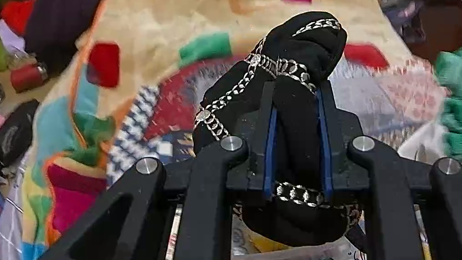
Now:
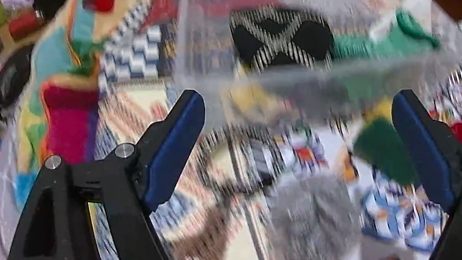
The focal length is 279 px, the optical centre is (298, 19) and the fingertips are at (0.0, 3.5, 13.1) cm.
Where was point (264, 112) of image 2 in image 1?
[288, 253]
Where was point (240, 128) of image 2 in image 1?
out of view
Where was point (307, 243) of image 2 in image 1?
out of view
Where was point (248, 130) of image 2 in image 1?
out of view
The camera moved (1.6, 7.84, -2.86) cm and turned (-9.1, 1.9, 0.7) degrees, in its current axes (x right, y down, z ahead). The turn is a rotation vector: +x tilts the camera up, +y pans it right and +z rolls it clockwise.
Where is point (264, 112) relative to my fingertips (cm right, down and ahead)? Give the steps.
Match in image 1: (288, 253)
Lens distortion: too large to triangulate
Depth by eye ≈ 19.4 cm
Right of the camera ≈ -2.5 cm
Down from the camera ≈ 6.7 cm
From the fingertips = (right, down, depth) - fingertips = (-2.5, 6.7, 19.4) - (0.0, 3.5, 13.1) = (-2.5, 3.2, 6.3) cm
If I closed now, would that point be between the fingertips? no
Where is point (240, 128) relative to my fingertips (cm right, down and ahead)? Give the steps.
Match in image 1: out of view, so can't triangulate
Depth by eye ≈ 20.2 cm
Right of the camera ≈ -4.5 cm
Down from the camera ≈ 8.4 cm
From the fingertips = (right, down, depth) - fingertips = (-4.5, 8.4, 20.2) - (0.0, 3.5, 13.1) = (-4.5, 4.9, 7.1) cm
If I closed now, would that point be between the fingertips? no
